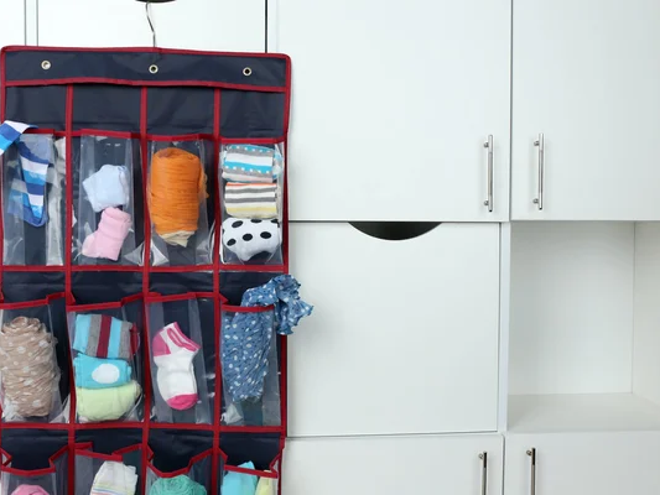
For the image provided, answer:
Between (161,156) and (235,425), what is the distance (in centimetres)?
67

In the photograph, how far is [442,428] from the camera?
1.57 meters

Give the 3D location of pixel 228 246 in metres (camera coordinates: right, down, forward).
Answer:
(-0.24, 0.00, 1.45)

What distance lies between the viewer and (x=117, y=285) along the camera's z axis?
1.47 m

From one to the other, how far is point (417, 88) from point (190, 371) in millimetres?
897

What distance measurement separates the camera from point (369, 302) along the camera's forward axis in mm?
1542

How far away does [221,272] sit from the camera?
4.88 ft

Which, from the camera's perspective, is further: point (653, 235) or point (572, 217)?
point (653, 235)

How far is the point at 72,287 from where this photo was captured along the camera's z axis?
1.46 m

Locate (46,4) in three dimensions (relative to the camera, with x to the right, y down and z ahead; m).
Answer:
(-0.67, -0.58, 1.43)

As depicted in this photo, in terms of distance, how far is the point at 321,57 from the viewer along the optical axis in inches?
59.2

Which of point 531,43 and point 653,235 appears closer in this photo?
point 531,43

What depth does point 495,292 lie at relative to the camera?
5.20 feet

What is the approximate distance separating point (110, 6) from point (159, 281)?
2.19 ft

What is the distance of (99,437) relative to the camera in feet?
4.84

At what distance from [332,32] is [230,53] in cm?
26

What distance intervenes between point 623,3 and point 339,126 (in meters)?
0.82

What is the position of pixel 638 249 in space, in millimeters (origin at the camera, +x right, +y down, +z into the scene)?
(998, 6, 1989)

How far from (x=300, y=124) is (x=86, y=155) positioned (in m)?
0.52

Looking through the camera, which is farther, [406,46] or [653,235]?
[653,235]

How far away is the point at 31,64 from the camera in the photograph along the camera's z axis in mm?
1434
